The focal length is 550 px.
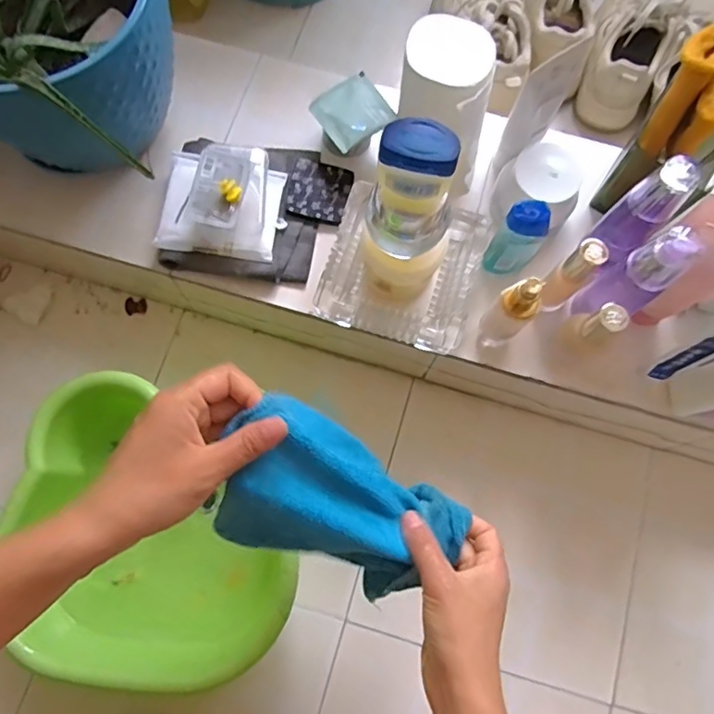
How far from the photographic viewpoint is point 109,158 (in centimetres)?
52.7

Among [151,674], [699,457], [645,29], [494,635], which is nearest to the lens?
[494,635]

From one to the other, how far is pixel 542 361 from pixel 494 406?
113 mm

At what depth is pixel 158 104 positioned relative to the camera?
52.6cm

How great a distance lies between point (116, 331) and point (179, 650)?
1.184 ft

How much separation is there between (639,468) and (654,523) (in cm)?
6.1

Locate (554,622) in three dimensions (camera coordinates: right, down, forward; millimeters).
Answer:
(210, 283, 582)

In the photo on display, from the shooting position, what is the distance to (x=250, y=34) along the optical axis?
2.470 feet

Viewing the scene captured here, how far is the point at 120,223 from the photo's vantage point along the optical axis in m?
0.563

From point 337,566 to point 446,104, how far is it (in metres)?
0.479

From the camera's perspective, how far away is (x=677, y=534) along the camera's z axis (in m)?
0.614

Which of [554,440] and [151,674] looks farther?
[554,440]

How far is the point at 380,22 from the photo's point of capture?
0.772m

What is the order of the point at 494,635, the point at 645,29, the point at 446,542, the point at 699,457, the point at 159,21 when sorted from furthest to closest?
the point at 645,29
the point at 699,457
the point at 159,21
the point at 446,542
the point at 494,635

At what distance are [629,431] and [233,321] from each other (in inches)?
18.64

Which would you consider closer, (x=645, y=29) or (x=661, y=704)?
(x=661, y=704)

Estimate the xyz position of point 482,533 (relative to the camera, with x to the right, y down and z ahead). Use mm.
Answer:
(91, 128, 397)

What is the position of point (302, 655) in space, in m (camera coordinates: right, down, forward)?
(-0.057, 0.315, 0.578)

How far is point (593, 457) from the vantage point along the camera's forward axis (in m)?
0.637

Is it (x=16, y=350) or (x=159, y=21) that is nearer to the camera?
(x=159, y=21)

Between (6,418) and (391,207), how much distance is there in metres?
0.501

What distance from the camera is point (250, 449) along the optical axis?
1.011ft

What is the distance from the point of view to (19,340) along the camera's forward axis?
0.641m
